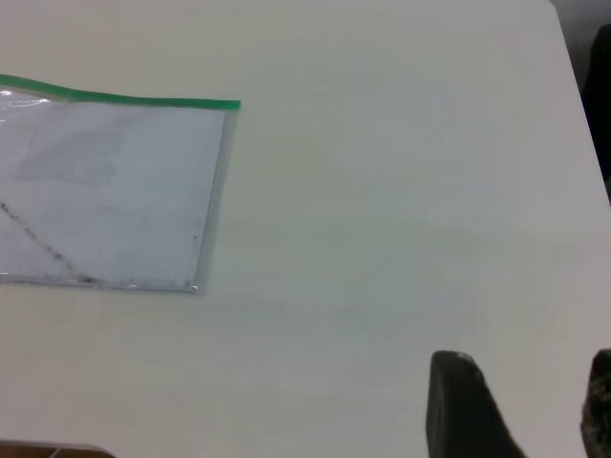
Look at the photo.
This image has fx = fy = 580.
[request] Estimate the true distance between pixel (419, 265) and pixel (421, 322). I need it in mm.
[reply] 53 mm
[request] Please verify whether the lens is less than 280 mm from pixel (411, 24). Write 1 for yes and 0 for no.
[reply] 0
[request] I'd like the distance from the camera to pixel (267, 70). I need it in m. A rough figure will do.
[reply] 0.65 m
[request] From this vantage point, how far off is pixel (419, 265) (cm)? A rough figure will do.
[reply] 52 cm
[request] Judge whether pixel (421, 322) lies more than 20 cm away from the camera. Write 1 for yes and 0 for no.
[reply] 1
